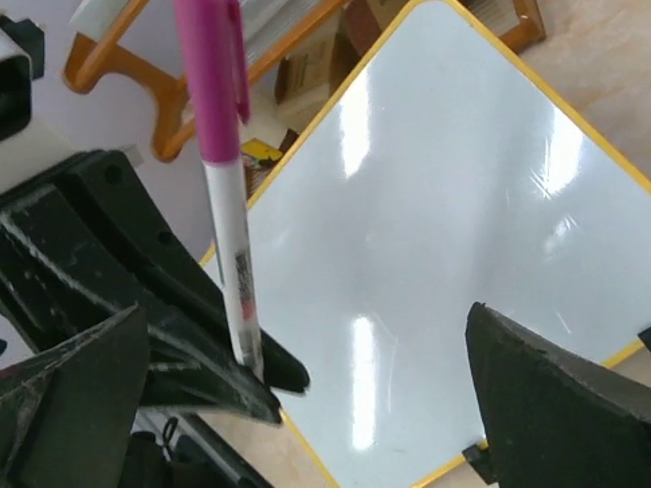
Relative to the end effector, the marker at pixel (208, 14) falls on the left.
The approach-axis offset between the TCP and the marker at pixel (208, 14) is 0.8 in.
